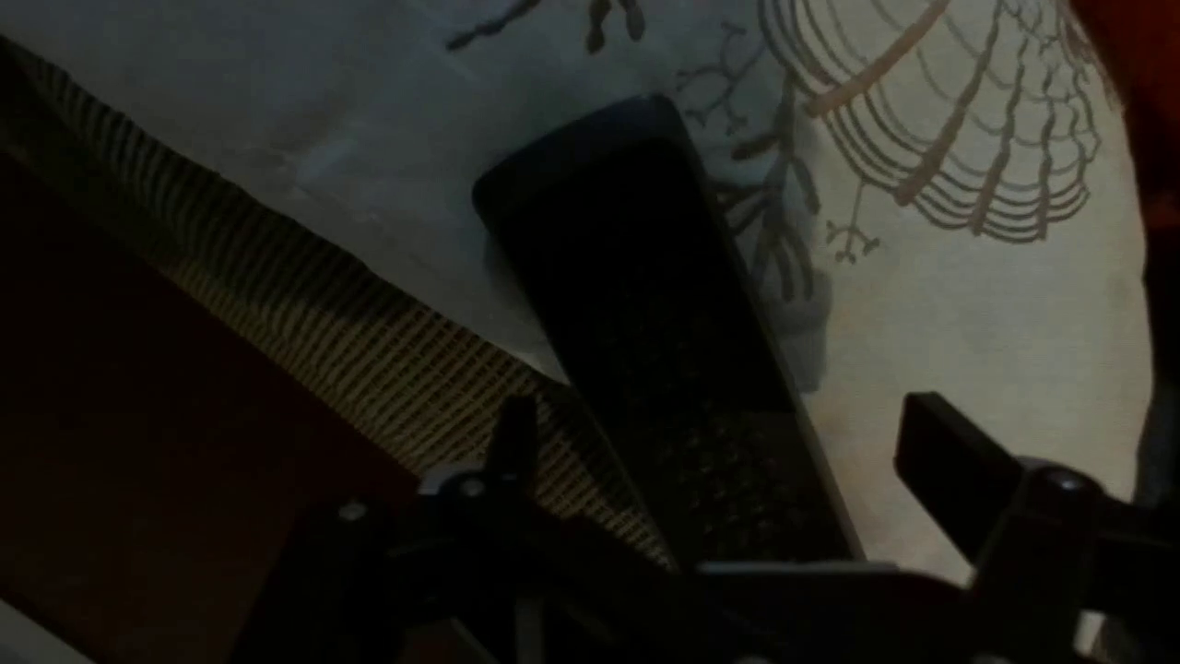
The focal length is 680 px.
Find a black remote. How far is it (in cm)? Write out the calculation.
Position in the image: (645, 322)
Endpoints: (585, 401), (762, 318)
Apparent size = sqrt((762 - 585)^2 + (401 - 318)^2) = 195 px
Real size: about 4.9 cm
Depth = focal length * real size / apparent size = 680 * 4.9 / 195 = 17.1 cm
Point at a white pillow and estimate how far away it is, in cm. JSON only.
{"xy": [967, 322], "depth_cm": 20.0}
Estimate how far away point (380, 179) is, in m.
0.16
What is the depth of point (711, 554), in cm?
18.8
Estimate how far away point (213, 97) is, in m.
0.16
